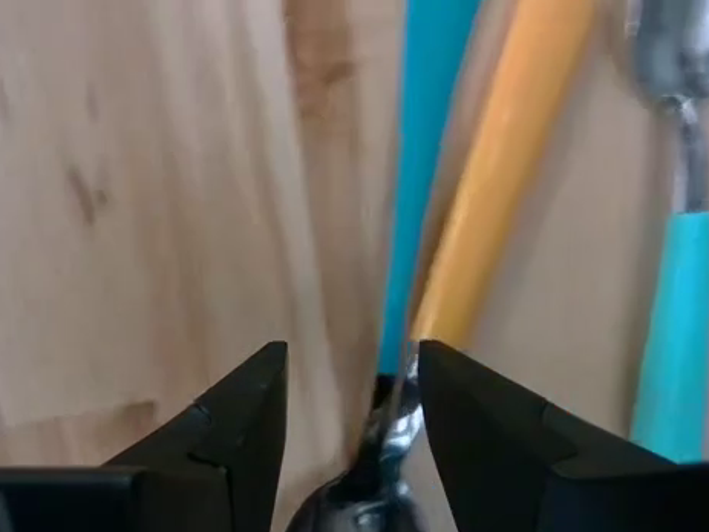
What distance lies between the orange handle at (x=509, y=152) and the tips of the gripper? [millimeters] A rough figure will do. Write numbers in words. sixty-three millimetres
The teal handle at (x=431, y=152), left of the hand or right of it? right
What's the depth to the teal handle at (x=431, y=152)? [millimeters] A rough figure will do. Write numbers in words. one hundred twenty millimetres
